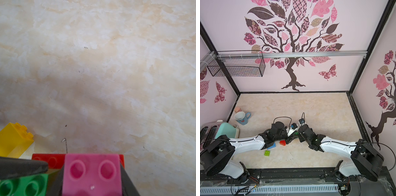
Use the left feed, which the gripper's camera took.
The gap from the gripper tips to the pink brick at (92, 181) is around 3 centimeters.
